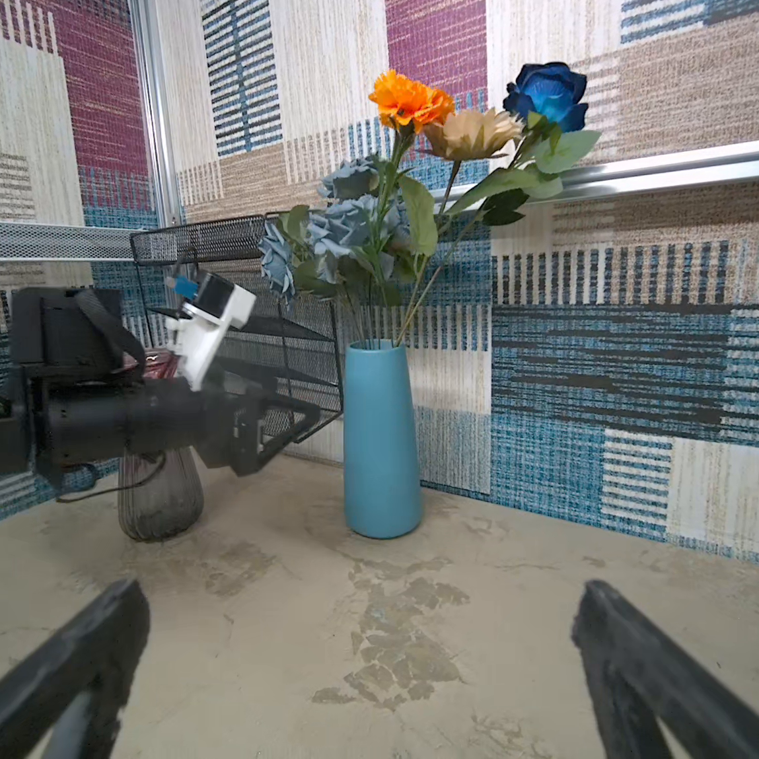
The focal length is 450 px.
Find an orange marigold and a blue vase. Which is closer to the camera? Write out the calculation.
Orange marigold: at (409, 102), depth ≈ 36.6 cm
Blue vase: at (382, 463), depth ≈ 51.7 cm
Comparison: 36.6 < 51.7
Answer: orange marigold
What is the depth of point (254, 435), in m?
0.36
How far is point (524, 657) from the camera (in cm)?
37.0
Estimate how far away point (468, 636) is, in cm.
39.3
